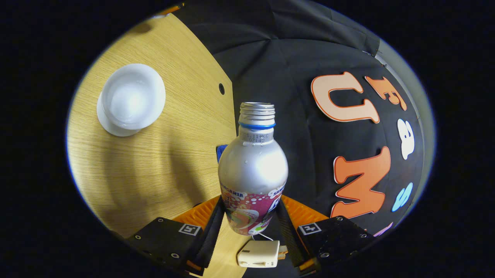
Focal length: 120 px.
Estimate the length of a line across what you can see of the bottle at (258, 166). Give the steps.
Actual size ≈ 5.8 cm
Opposite edges: (218, 173), (287, 162)
Apparent size = √((287 - 218)² + (173 - 162)²) = 70 px
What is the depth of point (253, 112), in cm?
8.4
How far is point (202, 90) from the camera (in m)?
0.321
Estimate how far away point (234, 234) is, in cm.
33.2
